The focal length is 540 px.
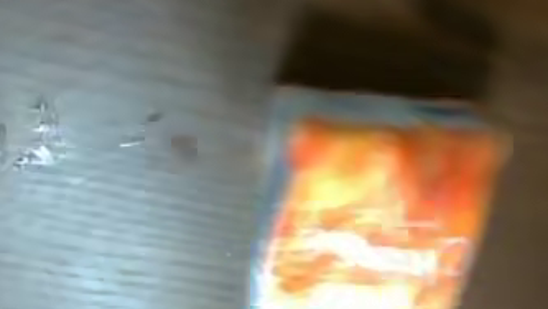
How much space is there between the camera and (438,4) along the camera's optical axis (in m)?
0.139

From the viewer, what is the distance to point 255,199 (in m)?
0.157

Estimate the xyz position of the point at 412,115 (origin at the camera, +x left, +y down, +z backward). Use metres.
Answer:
(-0.031, -0.009, -0.124)

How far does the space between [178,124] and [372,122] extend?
0.053 meters

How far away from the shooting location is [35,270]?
159 millimetres

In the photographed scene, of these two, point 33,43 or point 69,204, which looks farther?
point 69,204

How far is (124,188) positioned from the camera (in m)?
0.150

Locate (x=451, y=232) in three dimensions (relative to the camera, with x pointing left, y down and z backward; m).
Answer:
(-0.041, 0.018, -0.125)

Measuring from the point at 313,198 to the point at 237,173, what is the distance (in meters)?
0.035

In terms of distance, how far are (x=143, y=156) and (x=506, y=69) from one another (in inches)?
4.00

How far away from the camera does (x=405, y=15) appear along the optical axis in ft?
0.456

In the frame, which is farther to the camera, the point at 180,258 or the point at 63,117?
the point at 180,258

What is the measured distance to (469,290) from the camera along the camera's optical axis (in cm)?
18.2

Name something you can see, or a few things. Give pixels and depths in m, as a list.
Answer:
- orange packet (382, 239): 0.127 m

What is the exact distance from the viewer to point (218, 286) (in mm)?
169

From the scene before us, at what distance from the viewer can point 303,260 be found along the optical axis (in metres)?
0.131

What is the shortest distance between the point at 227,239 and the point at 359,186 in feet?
0.181
